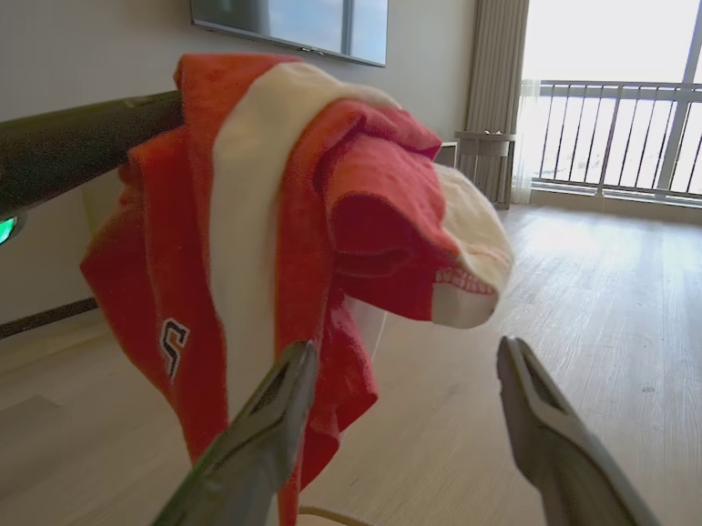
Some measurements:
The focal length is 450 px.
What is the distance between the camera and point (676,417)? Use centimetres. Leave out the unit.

91.9

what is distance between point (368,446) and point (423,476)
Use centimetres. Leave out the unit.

12.9

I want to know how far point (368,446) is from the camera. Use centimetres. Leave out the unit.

87.7

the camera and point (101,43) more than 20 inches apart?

yes

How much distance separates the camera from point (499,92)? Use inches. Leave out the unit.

122.8

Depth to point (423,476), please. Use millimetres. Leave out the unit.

798

